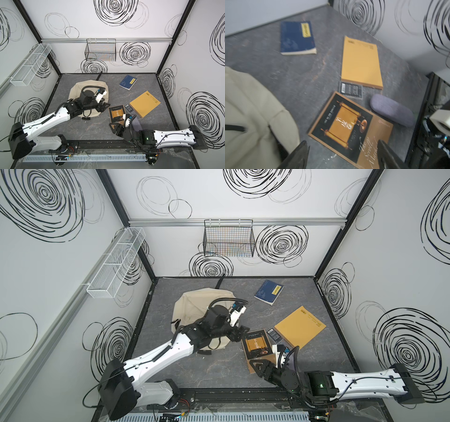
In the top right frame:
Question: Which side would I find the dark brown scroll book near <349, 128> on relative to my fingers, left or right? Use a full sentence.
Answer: With respect to the fingers, the dark brown scroll book near <349, 128> is located on the right.

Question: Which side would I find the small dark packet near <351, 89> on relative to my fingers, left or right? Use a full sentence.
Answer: With respect to the fingers, the small dark packet near <351, 89> is located on the right.

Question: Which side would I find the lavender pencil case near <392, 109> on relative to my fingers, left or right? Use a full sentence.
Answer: With respect to the fingers, the lavender pencil case near <392, 109> is located on the right.

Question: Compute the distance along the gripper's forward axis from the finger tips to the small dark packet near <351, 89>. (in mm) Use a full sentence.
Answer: Ignoring sideways offset, the small dark packet near <351, 89> is ahead of the fingertips along the gripper's axis by 263 mm.

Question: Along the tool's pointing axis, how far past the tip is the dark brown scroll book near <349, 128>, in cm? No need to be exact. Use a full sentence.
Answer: Projected onto the approach axis, the distance from the fingertips to the dark brown scroll book near <349, 128> comes to 15 cm.

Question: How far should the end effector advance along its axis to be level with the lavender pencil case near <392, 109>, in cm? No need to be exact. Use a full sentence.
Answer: The gripper's remaining advance to be level with the lavender pencil case near <392, 109> is 20 cm.

